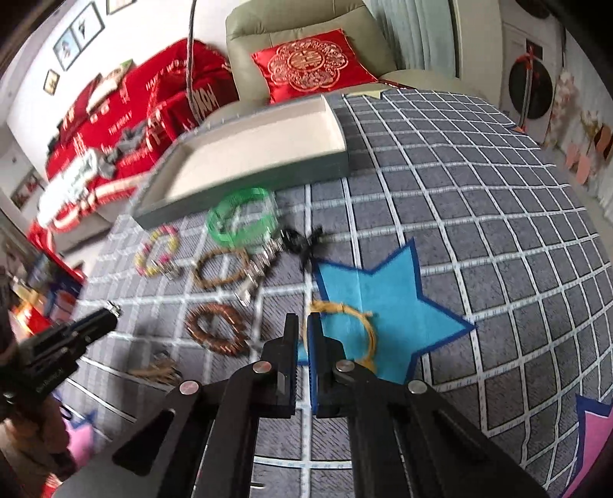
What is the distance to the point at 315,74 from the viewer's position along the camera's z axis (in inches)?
26.11

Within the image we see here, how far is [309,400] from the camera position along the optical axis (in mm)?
133

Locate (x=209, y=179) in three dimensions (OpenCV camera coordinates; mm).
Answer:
(-129, -118, 305)

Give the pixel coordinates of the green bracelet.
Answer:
(239, 218)

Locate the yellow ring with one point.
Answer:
(346, 325)

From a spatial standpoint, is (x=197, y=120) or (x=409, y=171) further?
(x=197, y=120)

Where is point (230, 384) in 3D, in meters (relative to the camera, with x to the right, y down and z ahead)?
(-0.023, 0.040, 0.068)

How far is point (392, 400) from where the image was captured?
0.204 ft

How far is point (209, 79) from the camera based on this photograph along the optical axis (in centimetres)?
95.6

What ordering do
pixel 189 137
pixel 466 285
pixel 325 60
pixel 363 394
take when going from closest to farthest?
pixel 363 394 < pixel 466 285 < pixel 189 137 < pixel 325 60

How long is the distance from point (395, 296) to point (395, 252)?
1.50 inches

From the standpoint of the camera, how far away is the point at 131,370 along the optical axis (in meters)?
0.173

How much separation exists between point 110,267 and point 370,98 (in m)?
0.545

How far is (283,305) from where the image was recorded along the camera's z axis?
0.579 ft

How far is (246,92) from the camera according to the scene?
0.893 metres

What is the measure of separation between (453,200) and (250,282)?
0.204 meters

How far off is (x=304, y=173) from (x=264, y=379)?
0.206m

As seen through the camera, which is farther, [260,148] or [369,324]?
[260,148]

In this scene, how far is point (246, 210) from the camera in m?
0.248
